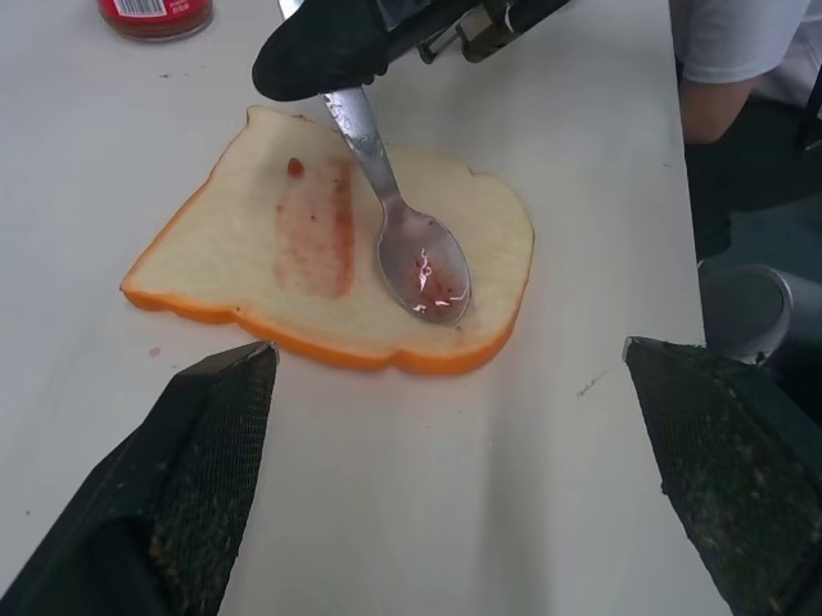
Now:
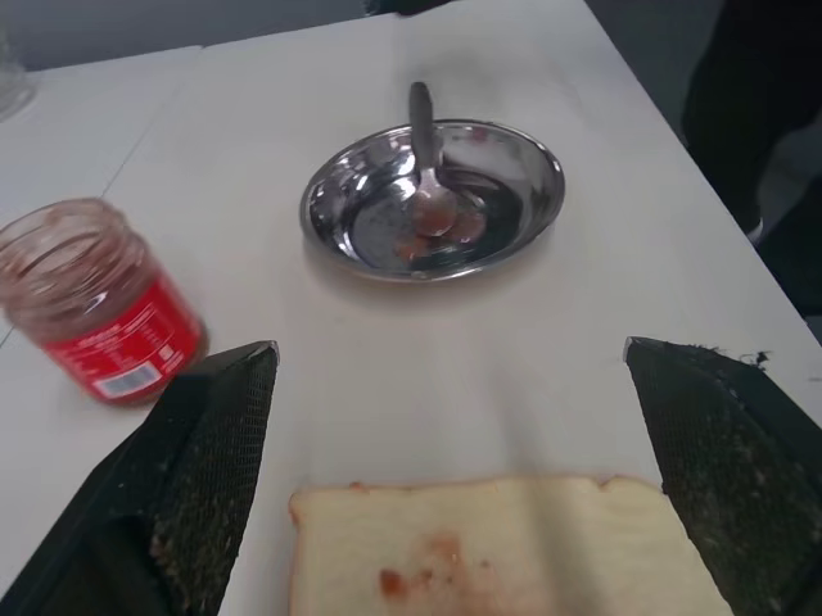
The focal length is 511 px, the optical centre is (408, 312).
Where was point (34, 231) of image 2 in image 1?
out of view
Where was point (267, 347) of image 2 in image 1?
on the gripper
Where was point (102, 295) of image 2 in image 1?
out of view
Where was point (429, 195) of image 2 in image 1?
out of view
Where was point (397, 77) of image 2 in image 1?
out of view
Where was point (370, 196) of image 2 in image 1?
out of view
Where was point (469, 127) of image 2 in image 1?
out of view
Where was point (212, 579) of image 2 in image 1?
on the gripper
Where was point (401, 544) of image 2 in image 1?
[315, 151]
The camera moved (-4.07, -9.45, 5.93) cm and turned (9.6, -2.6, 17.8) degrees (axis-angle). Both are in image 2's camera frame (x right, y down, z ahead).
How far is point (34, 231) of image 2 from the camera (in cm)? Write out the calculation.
In image 1: out of view, so can't triangulate
Estimated depth: about 20.0 cm
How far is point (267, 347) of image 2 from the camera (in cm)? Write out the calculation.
In image 1: it moves with the camera, so can't triangulate
Estimated depth: about 9.8 cm
